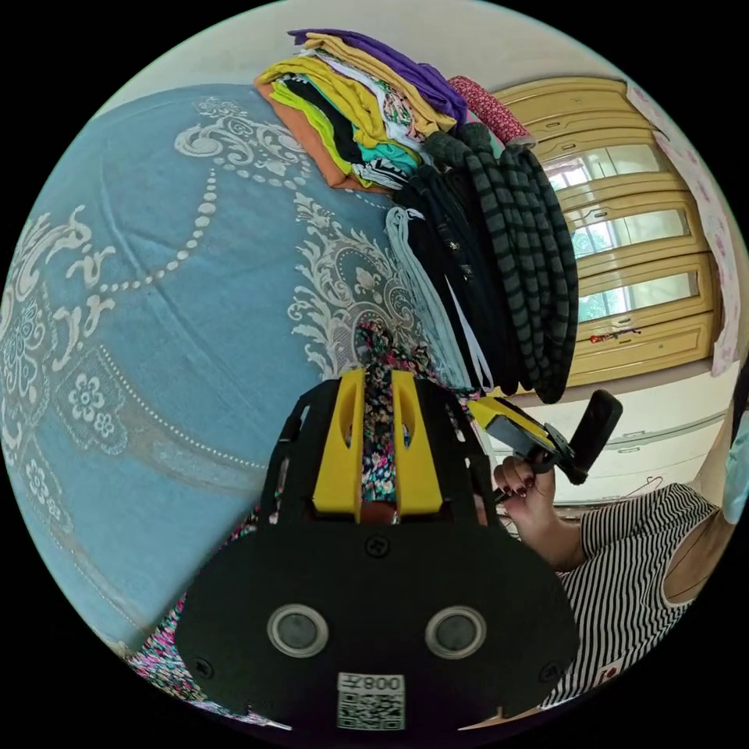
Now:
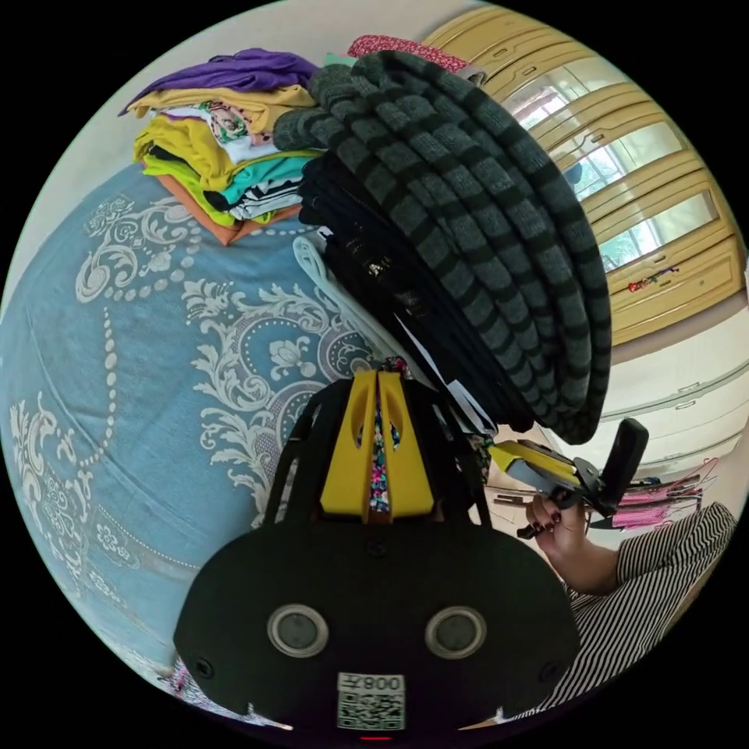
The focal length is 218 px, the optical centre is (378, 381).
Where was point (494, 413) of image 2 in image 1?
[495, 369]
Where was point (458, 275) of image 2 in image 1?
[508, 260]
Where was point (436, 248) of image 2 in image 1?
[503, 243]
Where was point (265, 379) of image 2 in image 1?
[350, 289]
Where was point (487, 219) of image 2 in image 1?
[532, 238]
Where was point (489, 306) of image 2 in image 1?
[518, 282]
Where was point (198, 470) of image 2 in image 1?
[276, 334]
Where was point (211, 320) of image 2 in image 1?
[316, 229]
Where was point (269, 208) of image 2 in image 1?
[373, 179]
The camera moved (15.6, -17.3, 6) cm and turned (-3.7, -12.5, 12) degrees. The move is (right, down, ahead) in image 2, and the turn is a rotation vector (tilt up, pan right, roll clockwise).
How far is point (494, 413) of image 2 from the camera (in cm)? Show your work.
In image 1: (495, 369)
Lens distortion: too large to triangulate
Estimated depth ≈ 33.7 cm
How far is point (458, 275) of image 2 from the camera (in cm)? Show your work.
In image 1: (508, 260)
Lens distortion: too large to triangulate
Estimated depth ≈ 17.0 cm
